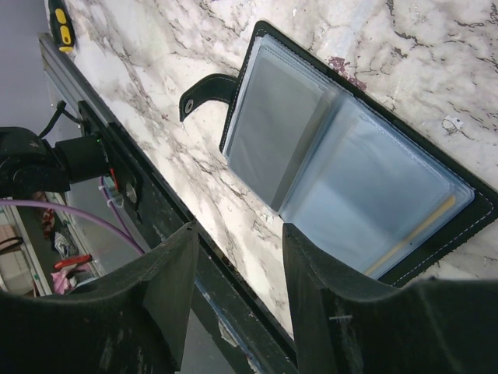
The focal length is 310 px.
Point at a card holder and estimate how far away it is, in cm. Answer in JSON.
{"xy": [376, 195], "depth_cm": 15.1}
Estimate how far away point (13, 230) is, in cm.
207.6
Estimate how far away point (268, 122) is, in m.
0.189
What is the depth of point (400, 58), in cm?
13.4
